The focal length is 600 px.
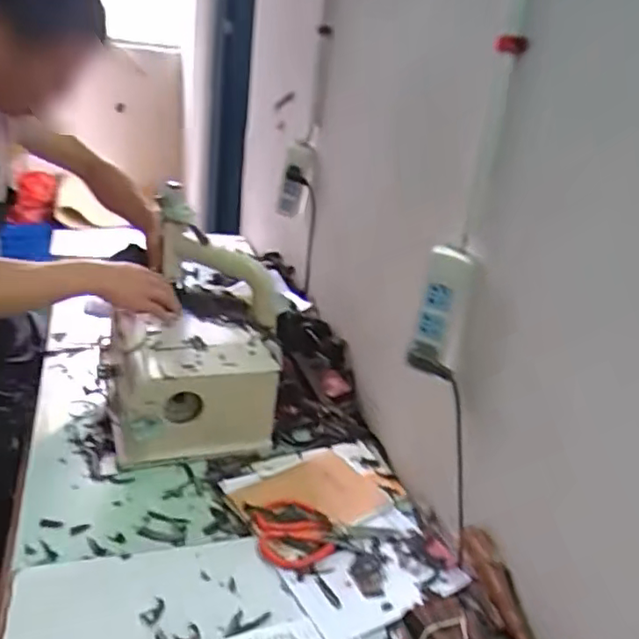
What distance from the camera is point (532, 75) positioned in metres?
0.665

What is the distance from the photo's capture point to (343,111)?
127.5 cm

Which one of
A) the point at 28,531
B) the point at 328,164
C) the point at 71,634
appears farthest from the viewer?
the point at 328,164

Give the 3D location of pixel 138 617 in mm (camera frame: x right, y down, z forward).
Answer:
(-199, 326, 660)

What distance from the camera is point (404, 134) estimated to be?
1337mm

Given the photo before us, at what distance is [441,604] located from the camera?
27.91 inches

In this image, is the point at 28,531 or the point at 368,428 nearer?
the point at 28,531

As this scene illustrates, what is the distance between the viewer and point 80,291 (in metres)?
0.880

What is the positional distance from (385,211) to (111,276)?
799mm

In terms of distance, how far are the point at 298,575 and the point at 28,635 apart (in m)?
0.299

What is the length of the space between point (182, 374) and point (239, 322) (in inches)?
7.57

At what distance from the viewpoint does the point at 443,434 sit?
0.998m

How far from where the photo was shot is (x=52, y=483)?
2.760 feet

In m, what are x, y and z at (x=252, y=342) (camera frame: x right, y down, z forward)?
(-0.110, 0.038, 0.990)

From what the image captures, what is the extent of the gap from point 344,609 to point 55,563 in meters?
0.343

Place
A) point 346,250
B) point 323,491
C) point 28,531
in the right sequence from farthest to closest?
point 346,250 > point 323,491 > point 28,531

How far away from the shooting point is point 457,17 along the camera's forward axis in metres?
1.058

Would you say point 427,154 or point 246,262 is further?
point 427,154

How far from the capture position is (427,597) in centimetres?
73.1

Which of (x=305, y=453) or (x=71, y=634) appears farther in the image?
(x=305, y=453)

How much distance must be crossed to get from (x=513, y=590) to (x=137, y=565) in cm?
44.0

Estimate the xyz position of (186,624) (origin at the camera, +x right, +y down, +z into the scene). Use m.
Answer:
(-0.144, 0.331, 0.653)

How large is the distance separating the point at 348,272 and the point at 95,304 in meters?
0.664
